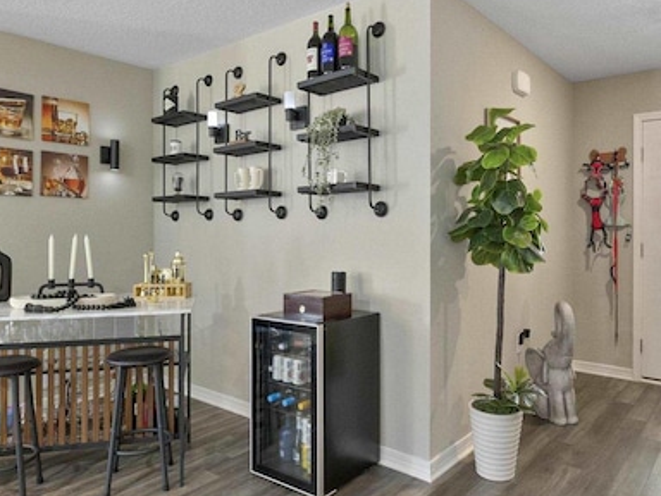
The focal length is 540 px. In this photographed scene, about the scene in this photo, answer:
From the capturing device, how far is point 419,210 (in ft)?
9.12

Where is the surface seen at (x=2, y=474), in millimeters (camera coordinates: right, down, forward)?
(-1671, 1152, 2919)

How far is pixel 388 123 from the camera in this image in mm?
2892

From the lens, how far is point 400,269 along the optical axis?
2874 millimetres

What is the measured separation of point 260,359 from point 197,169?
1.84 meters

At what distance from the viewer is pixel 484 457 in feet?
9.11

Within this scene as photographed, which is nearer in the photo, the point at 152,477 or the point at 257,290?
the point at 152,477

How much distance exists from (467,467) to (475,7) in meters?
2.60

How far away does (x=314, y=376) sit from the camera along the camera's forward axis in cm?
261

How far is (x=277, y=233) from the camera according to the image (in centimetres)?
355

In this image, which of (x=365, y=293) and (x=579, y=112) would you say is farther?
(x=579, y=112)

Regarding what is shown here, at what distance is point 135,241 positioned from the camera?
438 cm

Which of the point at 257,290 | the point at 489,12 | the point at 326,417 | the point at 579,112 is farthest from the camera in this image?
the point at 579,112

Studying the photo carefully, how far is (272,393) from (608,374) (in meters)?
3.14

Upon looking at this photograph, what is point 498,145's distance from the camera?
2.66 meters

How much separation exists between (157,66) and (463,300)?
10.2 feet

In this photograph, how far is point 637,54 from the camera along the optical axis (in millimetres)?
3769

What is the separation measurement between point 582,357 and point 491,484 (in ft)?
7.86

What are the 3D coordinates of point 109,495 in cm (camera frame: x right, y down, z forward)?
(-104, 116, 266)

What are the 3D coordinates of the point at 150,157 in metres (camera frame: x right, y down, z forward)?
(-1.45, -0.74, 4.44)

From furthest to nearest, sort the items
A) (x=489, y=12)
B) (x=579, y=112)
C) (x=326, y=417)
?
(x=579, y=112) → (x=489, y=12) → (x=326, y=417)

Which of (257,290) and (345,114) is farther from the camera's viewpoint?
(257,290)

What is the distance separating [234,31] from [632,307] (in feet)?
12.3
